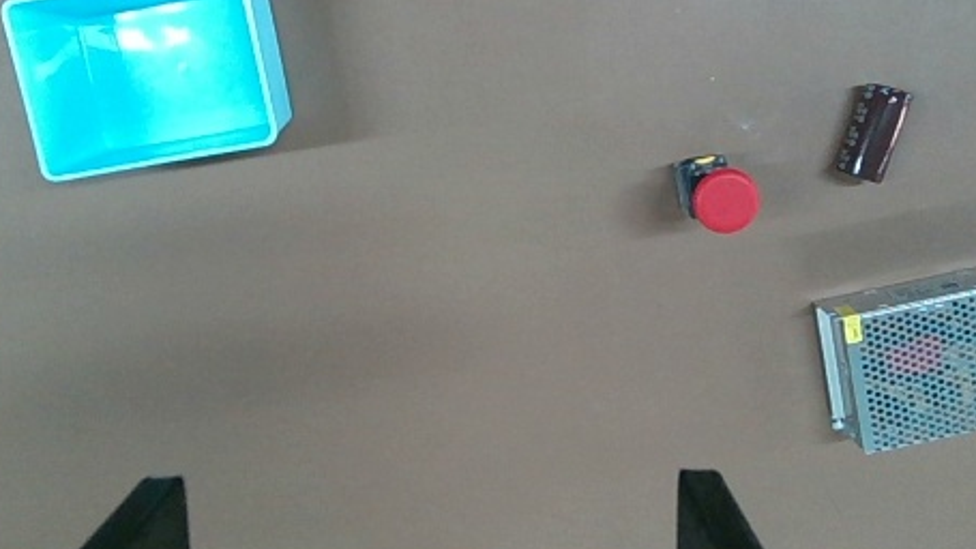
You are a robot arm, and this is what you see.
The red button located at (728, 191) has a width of 3.9 cm.
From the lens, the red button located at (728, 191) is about 48.6 cm away.
